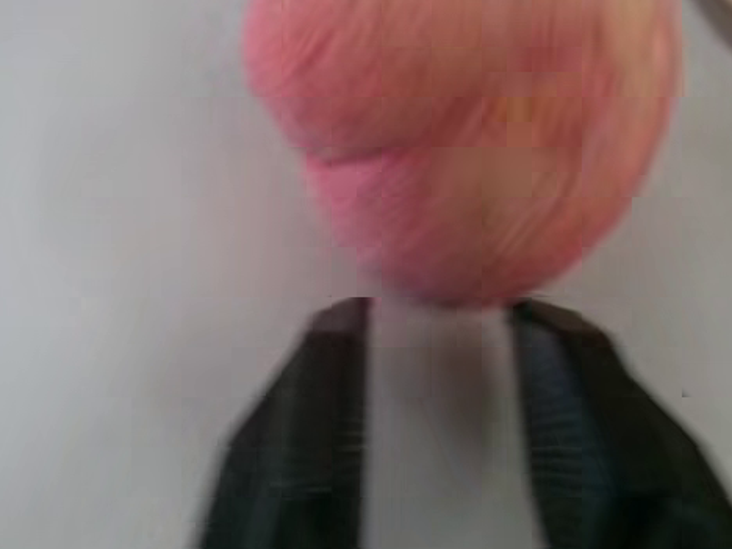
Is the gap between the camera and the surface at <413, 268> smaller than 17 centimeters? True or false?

true

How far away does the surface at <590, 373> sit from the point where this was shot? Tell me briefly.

The camera is separated from the surface at <590, 373> by 7.6 centimeters.

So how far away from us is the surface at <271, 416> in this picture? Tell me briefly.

The surface at <271, 416> has a depth from the camera of 7.2 centimeters.

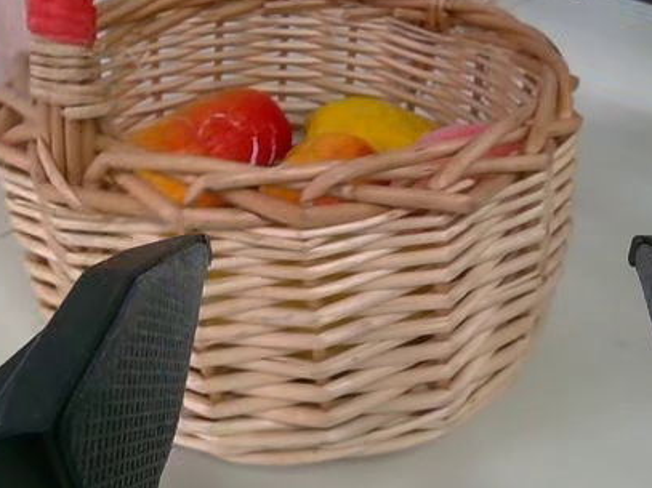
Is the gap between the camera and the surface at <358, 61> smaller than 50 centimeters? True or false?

true

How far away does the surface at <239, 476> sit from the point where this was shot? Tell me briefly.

The camera is separated from the surface at <239, 476> by 20.4 centimeters.

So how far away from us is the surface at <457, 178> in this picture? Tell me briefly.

The surface at <457, 178> has a depth from the camera of 15.6 centimeters.

